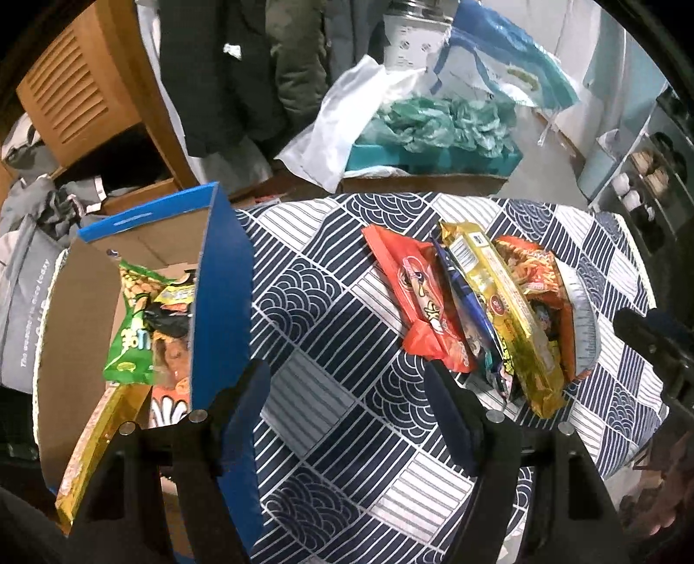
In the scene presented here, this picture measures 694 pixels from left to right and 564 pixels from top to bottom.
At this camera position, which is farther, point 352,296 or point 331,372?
point 352,296

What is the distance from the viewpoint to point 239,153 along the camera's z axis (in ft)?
1.939

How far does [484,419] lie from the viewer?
0.070 m

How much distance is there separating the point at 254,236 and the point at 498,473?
1.004 ft

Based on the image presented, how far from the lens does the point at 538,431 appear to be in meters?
0.063

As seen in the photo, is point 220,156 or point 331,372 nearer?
point 331,372

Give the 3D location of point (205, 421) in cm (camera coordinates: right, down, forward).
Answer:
(-4.4, 4.1, 6.9)

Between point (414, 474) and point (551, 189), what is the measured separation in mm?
1229

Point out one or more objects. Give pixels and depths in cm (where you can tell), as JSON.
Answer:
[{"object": "blue-edged cardboard box", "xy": [221, 278], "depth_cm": 19.0}, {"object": "yellow packet", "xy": [499, 312], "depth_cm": 21.4}, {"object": "green packet", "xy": [133, 330], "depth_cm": 19.7}, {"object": "patterned tablecloth", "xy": [329, 330], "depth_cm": 23.5}, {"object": "wooden louvred cabinet", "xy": [73, 100]}, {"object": "red packet", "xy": [418, 295], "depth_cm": 20.3}]

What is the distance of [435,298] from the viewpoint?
207 millimetres

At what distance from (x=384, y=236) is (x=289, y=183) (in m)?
0.552

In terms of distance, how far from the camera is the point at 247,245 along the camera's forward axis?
0.259 metres

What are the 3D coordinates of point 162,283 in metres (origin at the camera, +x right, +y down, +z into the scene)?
(-0.206, -0.010, 0.250)

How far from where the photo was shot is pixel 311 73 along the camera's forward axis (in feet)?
1.012

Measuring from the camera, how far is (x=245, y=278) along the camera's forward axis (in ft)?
0.823

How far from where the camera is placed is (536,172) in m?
0.882

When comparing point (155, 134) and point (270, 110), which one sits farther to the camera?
point (155, 134)

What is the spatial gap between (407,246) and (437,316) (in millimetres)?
68
